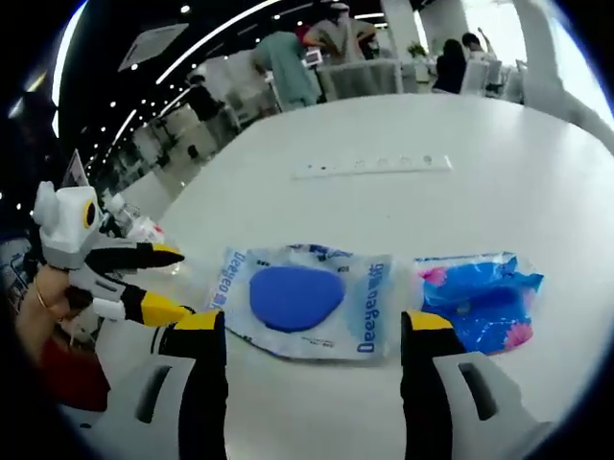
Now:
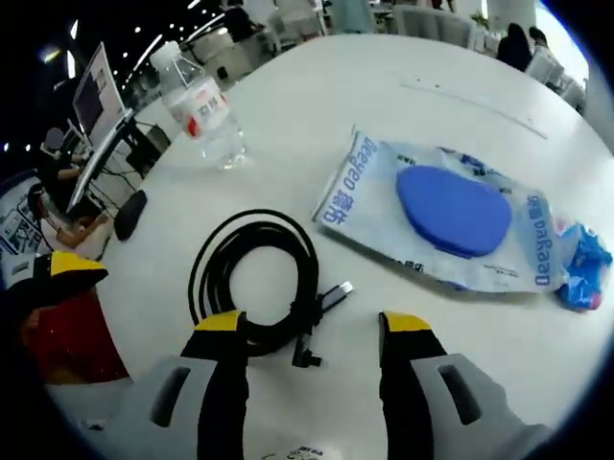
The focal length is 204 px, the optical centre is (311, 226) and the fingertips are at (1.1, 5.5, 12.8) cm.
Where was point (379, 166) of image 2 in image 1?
[243, 272]
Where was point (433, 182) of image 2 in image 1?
[276, 279]
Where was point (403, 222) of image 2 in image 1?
[250, 311]
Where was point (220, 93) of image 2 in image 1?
[155, 226]
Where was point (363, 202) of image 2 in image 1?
[231, 299]
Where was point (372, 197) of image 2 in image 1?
[237, 296]
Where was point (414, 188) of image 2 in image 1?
[260, 287]
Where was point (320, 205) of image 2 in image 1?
[207, 304]
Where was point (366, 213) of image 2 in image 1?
[231, 306]
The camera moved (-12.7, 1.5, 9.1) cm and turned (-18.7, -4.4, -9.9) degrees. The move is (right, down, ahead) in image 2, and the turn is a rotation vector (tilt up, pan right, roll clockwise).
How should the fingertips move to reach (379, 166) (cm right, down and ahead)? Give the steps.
Match in image 1: (243, 272)
Lens distortion: too large to triangulate
Depth ≈ 16.4 cm
Right of the camera ≈ 5.9 cm
Down from the camera ≈ -5.2 cm
Offset = (right, down, depth) - fingertips = (5.9, -5.2, 16.4) - (1.1, 5.5, 12.8) = (4.8, -10.7, 3.6) cm
Between the fingers? no
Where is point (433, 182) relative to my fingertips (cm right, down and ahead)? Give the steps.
Match in image 1: (276, 279)
Lens distortion: too large to triangulate
Depth ≈ 14.0 cm
Right of the camera ≈ 9.8 cm
Down from the camera ≈ -3.5 cm
Offset = (right, down, depth) - fingertips = (9.8, -3.5, 14.0) - (1.1, 5.5, 12.8) = (8.7, -9.0, 1.2) cm
Between the fingers? no
